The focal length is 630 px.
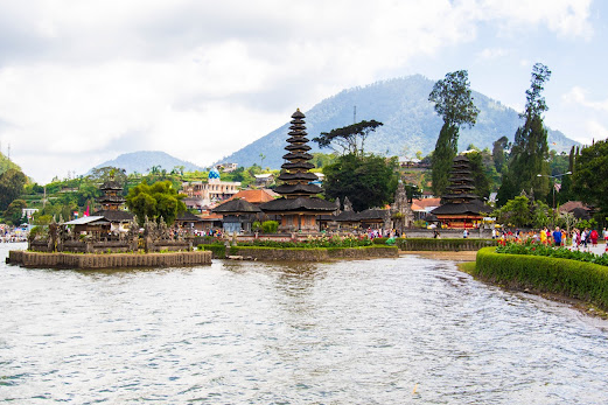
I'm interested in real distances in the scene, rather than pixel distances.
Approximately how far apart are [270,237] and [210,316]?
37.2 meters

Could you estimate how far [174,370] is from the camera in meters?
16.0

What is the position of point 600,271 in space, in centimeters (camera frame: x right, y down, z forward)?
(1077, 250, 2320)

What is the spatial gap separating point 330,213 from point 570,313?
5485 cm

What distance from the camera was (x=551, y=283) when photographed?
2848 centimetres

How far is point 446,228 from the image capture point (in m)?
75.8

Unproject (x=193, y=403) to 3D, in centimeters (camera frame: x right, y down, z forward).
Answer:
(-236, 428, 1334)

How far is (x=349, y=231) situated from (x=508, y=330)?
164 feet

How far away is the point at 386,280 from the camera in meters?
38.1

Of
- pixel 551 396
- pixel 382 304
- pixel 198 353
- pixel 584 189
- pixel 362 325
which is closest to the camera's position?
pixel 551 396

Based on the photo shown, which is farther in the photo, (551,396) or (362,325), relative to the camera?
(362,325)

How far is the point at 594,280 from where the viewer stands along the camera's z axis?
23.9m

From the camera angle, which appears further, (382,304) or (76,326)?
(382,304)

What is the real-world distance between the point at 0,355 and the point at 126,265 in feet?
100

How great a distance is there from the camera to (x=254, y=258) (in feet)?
186

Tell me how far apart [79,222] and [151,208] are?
7278 mm

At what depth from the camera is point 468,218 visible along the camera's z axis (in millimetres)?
78813

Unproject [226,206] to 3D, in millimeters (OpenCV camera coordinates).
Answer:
(-9361, 429, 76137)

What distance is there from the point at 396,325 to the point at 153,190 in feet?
167

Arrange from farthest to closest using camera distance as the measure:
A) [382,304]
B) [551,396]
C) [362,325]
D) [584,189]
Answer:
1. [584,189]
2. [382,304]
3. [362,325]
4. [551,396]

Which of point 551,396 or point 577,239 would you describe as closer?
point 551,396

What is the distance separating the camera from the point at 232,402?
13.4 metres

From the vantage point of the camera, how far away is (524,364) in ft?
53.8
